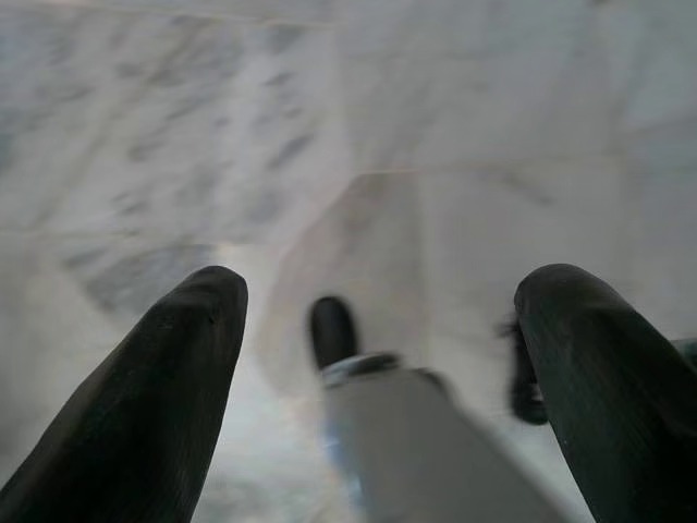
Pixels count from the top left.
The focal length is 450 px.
Q1. What's the distance from my viewpoint to pixel (305,109)?
(A) 16.0 in
(B) 24.3 in
(C) 56.6 in
(D) 37.1 in
A1. B

Q2. How far does the camera sit from pixel (174,213)?
(A) 24.1 in
(B) 42.9 in
(C) 76.4 in
A2. A

Q3. Give the 3D distance separating pixel (361,179) and pixel (172,353).
(A) 22.7 in
(B) 47.1 in
A3. A

Q4. Which object lies further away from the lens, pixel (361,179) or pixel (592,421)?
(A) pixel (592,421)
(B) pixel (361,179)
A4. B

